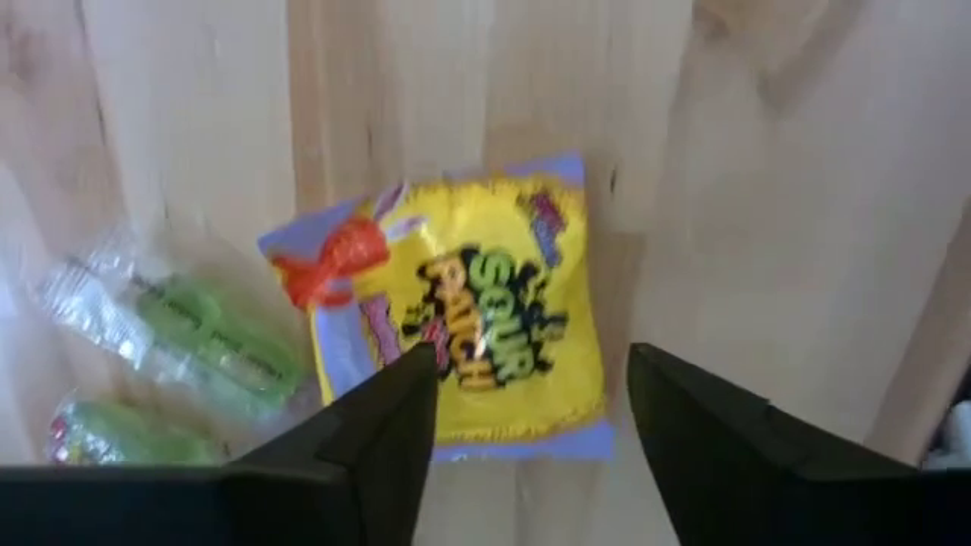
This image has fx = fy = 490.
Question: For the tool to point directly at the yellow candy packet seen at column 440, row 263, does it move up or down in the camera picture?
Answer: up

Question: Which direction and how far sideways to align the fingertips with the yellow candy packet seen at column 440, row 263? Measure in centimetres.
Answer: left: 2.2 cm

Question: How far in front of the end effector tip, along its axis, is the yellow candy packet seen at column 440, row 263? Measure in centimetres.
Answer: 1.6 cm

